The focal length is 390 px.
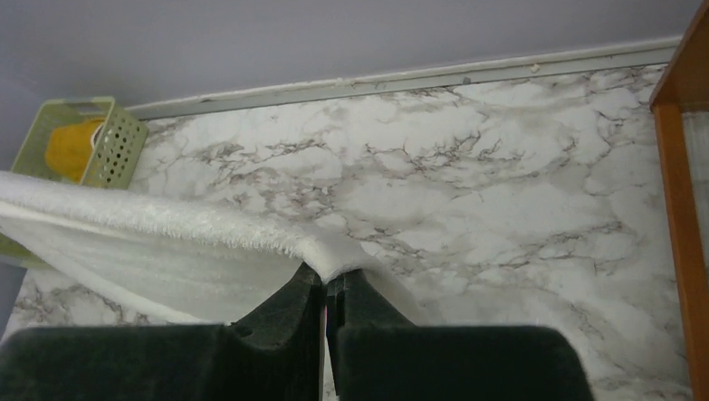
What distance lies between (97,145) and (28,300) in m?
0.318

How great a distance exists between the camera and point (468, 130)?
490 mm

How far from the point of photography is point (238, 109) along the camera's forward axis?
648mm

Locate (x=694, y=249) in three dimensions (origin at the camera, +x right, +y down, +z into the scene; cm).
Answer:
(30.2, 4.3, 34.7)

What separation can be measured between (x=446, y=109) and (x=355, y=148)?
131mm

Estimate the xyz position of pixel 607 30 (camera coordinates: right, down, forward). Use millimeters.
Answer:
(285, -192, 444)

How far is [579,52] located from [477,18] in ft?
0.437

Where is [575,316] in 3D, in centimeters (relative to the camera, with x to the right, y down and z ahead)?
(21.7, 11.4, 38.3)

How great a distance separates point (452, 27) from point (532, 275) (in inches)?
11.77

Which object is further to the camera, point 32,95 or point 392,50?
point 32,95

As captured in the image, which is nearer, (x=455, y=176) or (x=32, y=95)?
(x=455, y=176)

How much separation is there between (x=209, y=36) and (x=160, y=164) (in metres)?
0.252

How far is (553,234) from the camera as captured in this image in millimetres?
415

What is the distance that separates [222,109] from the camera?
2.172ft

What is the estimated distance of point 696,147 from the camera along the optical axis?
0.389 m

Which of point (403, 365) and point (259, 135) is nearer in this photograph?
point (403, 365)

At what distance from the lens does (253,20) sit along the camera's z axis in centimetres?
49.4

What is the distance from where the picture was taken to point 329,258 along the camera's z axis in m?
0.125

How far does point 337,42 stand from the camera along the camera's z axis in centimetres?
51.9

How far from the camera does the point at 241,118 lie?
2.096ft

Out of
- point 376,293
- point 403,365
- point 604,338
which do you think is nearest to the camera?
point 403,365

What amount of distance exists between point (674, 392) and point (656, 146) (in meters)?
0.237

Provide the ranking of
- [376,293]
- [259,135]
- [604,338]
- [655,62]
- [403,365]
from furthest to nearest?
[259,135] → [655,62] → [604,338] → [376,293] → [403,365]
